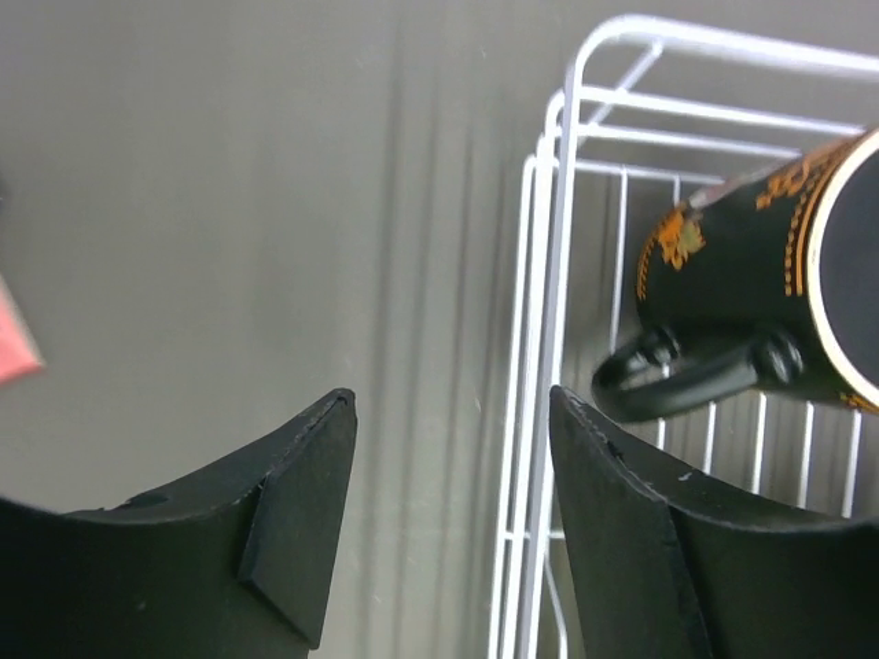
1. Say which of the dish rack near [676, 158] and the mug is closer to the gripper's fingertips.
the mug
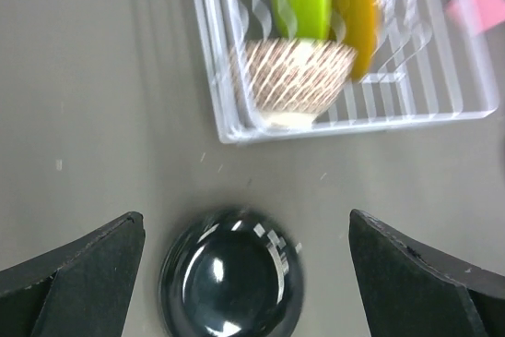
2. Say which of the black plate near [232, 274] and the beige lattice-patterned bowl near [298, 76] is closer to the gripper's fingertips.
the beige lattice-patterned bowl
